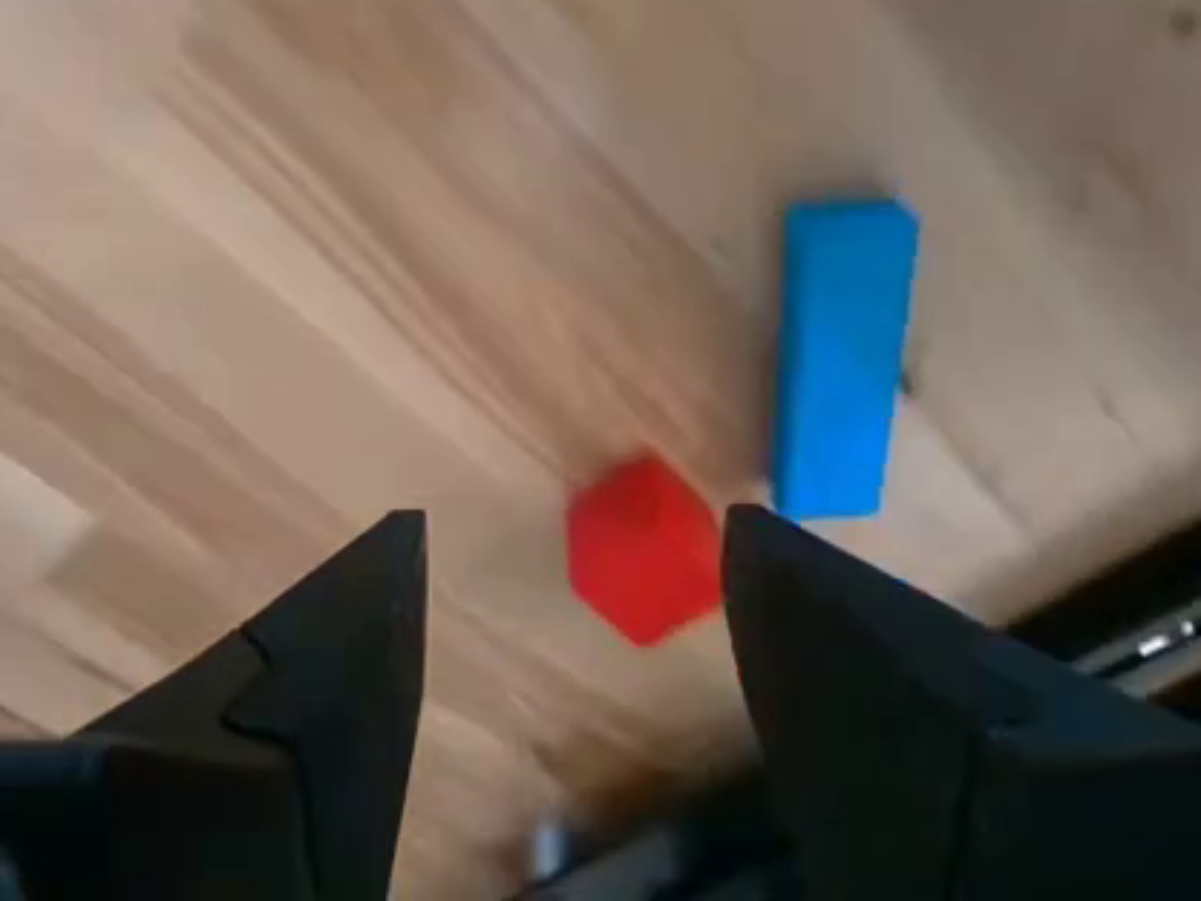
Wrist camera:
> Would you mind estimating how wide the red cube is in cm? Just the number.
4.3
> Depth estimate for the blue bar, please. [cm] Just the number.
20.8
